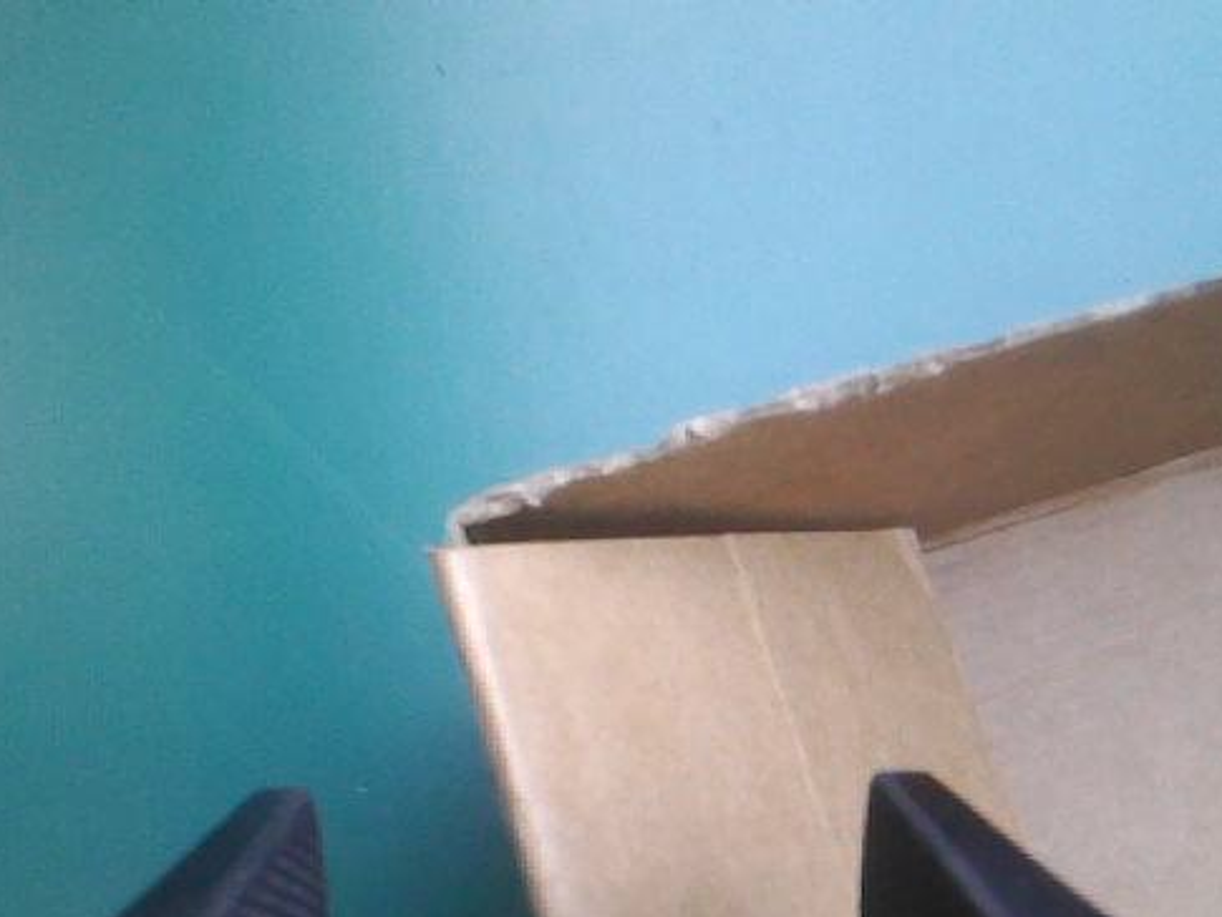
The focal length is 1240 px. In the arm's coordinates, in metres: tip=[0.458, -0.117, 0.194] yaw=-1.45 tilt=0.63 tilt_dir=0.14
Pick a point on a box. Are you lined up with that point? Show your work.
Box: pixel (1069, 568)
Where the gripper would land, going straight down: (597, 869)
Offset right in the image ≈ 0.091 m
Offset up in the image ≈ 0.053 m
Image right, in the arm's axes = (cos(yaw), sin(yaw)) = (cos(-1.45), sin(-1.45)) = (0.121, -0.993)
Image up, in the arm's axes = (-sin(yaw), cos(yaw)) = (0.993, 0.121)
Move = offset right * image right + offset up * image up = 0.091 * (0.121, -0.993) + 0.053 * (0.993, 0.121) = (0.064, -0.084) m
New position = tip + move = (0.458, -0.117) + (0.064, -0.084) = (0.522, -0.201) m
Length of the move = sqrt(0.064^2 + (-0.084)^2) = 0.106 m
Lined up (within 0.02 m)? 0.106 >= 0.02, so no
